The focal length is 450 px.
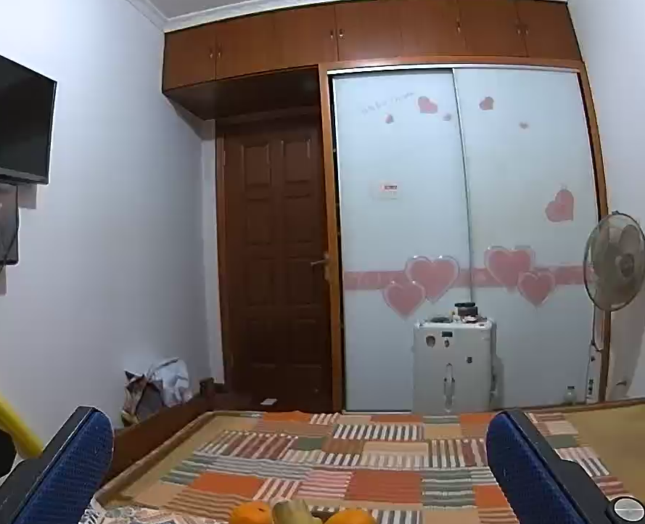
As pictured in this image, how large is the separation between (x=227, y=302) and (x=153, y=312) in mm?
782

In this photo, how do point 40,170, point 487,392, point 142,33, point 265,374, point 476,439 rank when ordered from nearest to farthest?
point 476,439, point 40,170, point 487,392, point 142,33, point 265,374

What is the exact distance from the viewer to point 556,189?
7.178ft

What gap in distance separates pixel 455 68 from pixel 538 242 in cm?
106.5

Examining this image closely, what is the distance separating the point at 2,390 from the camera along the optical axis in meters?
1.251

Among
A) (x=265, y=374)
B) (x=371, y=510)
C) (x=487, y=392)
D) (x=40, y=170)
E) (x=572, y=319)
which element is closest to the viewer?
(x=371, y=510)

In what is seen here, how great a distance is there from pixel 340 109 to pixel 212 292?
157.2 cm

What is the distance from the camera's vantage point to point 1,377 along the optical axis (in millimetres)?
1256

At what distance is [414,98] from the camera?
2361 mm

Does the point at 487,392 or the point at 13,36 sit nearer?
the point at 13,36

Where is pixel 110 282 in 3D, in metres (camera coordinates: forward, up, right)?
(2.014, -0.091, -1.027)

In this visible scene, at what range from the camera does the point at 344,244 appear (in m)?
2.425

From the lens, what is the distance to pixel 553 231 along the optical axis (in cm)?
218.8

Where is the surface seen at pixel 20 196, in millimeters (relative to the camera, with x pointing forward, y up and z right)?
(1427, 271, -1146)

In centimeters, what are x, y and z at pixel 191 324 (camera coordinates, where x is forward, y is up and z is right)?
(289.5, -41.0, -87.1)

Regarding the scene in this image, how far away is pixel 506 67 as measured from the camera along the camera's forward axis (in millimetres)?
2250

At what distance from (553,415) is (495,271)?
101.7 cm

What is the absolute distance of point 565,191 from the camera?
7.149 ft

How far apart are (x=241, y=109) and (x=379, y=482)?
8.859ft

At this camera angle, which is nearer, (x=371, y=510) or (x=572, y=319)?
(x=371, y=510)

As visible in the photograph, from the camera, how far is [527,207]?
222.2 cm

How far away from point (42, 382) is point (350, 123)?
6.581 ft

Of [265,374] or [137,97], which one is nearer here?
[137,97]
